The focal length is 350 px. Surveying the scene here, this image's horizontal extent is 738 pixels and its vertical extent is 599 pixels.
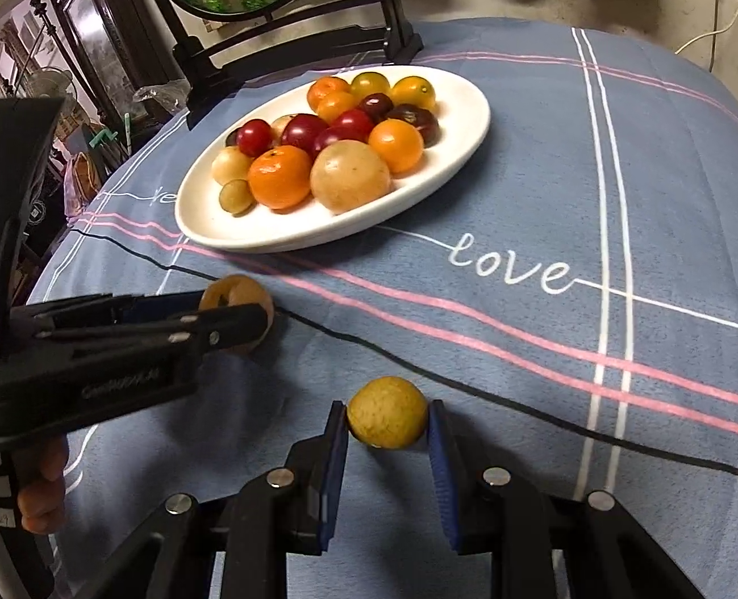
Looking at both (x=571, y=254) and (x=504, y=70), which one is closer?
(x=571, y=254)

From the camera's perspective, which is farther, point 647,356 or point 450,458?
point 647,356

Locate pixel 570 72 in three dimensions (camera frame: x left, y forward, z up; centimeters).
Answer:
(-19.3, 24.8, 23.0)

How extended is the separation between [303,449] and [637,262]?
17.7cm

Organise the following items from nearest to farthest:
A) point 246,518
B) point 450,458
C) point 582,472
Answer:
point 246,518
point 450,458
point 582,472

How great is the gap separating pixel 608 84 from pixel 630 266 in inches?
8.82

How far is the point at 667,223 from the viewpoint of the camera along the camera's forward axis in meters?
0.14

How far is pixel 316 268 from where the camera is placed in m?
0.21

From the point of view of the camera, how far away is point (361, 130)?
241mm

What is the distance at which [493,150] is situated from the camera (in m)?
0.22

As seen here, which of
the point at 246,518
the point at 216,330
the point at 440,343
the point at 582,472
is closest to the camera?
the point at 246,518

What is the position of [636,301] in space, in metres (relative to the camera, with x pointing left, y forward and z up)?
(-0.128, 0.132, 0.001)

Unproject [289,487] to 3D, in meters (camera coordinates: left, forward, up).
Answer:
(0.019, 0.072, -0.043)

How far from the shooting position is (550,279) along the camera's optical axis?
15.5cm

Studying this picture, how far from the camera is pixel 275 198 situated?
0.22 m

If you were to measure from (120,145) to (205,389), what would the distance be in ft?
6.46

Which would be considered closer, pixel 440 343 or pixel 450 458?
pixel 450 458

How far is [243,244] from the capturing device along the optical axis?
0.18 m

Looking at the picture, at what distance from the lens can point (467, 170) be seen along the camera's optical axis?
0.21 meters

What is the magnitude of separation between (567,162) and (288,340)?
207mm

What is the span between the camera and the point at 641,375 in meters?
0.12

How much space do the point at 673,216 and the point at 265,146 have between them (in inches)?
11.61

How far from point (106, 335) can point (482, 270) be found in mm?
166
